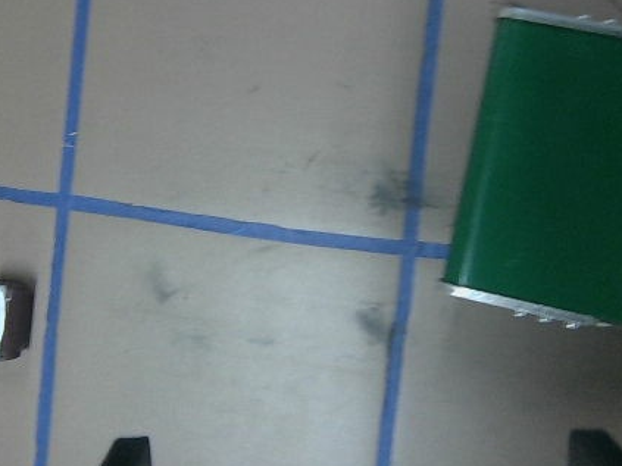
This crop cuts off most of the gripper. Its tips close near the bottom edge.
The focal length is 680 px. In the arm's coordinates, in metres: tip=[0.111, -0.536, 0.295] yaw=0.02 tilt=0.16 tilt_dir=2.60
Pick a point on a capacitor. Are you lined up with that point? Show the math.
Capacitor: pixel (5, 331)
Going straight down, the gripper lands at: (381, 283)
Error right in the picture ≈ -0.256 m
Error up in the picture ≈ -0.032 m
Picture right, in the arm's axes = (cos(yaw), sin(yaw)) = (cos(0.02), sin(0.02)) = (1.000, 0.020)
Picture up, in the arm's axes = (-sin(yaw), cos(yaw)) = (-0.020, 1.000)
Move = error right × picture right + error up × picture up = -0.256 × (1.000, 0.020) + (-0.032) × (-0.020, 1.000) = (-0.255, -0.037) m
Target = tip + move = (0.111, -0.536) + (-0.255, -0.037) = (-0.144, -0.573) m
Length of the move = √((-0.255)² + (-0.037)²) = 0.258 m
Lined up (within 0.02 m)? 0.258 ≥ 0.02, so no
